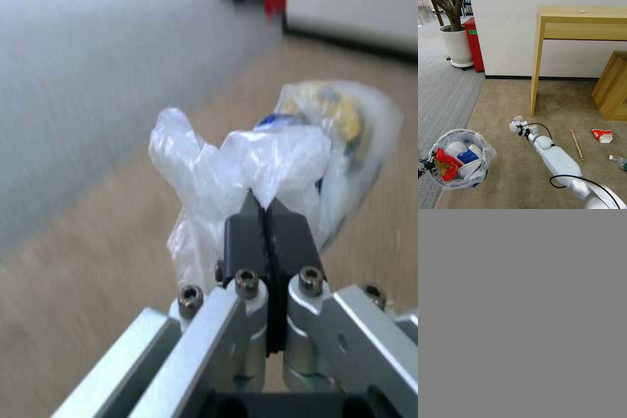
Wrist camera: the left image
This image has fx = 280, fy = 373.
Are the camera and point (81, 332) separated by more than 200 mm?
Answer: Yes.
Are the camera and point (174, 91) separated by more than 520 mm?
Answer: Yes.
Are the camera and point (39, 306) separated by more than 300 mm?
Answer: Yes.
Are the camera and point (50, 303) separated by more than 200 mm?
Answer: Yes.
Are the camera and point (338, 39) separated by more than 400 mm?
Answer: Yes.
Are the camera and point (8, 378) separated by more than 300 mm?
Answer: Yes.
